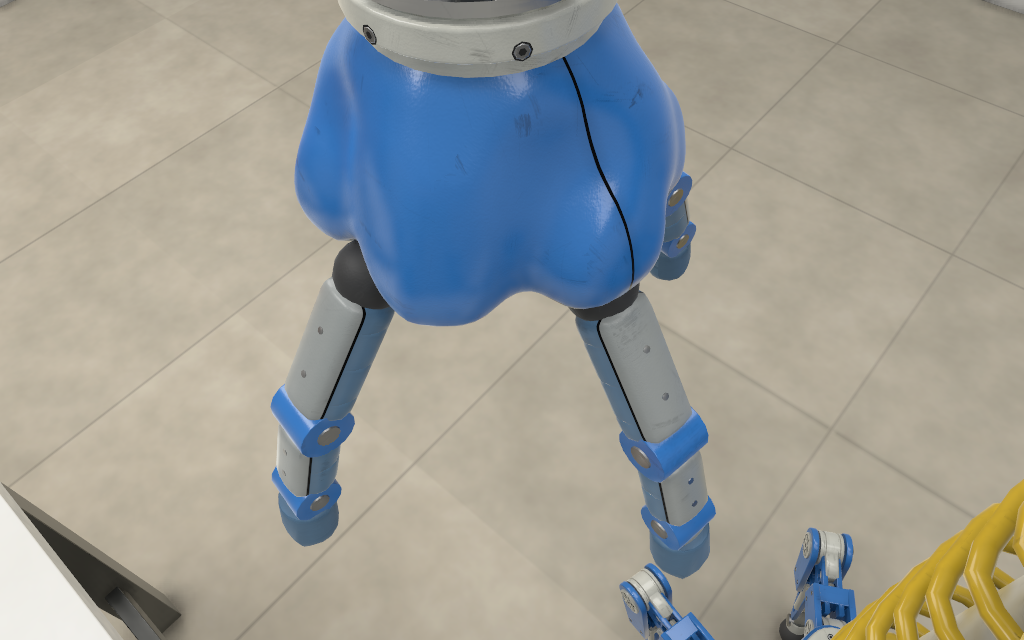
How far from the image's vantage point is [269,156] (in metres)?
2.074

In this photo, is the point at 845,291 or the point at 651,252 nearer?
the point at 651,252

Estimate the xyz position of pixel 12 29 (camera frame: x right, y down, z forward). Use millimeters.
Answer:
(-1672, -973, 2501)

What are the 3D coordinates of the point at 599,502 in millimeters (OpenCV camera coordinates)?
(169, 353, 1446)

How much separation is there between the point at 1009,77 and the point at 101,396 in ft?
8.296

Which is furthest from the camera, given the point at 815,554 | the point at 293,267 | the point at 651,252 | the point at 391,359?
the point at 293,267

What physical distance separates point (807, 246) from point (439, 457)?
39.94 inches

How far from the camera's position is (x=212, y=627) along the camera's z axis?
1.339 metres

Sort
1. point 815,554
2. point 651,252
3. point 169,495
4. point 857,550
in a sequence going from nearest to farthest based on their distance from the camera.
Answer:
point 651,252, point 815,554, point 857,550, point 169,495

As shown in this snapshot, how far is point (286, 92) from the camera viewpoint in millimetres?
2239

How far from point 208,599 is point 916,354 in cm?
151.4

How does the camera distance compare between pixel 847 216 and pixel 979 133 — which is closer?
pixel 847 216

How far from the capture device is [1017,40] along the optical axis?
223.7cm

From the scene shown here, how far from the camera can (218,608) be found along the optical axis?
135.8cm

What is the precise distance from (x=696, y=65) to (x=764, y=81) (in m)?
0.204

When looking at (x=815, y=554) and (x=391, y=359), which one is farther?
(x=391, y=359)

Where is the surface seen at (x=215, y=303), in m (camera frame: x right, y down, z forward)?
(-0.705, -0.039, 1.775)

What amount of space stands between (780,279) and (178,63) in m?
1.918

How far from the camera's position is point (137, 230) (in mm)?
1927

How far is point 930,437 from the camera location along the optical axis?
4.909 feet

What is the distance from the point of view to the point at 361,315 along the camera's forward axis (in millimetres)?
189

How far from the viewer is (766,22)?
2.344 m

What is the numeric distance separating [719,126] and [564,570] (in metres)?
1.306
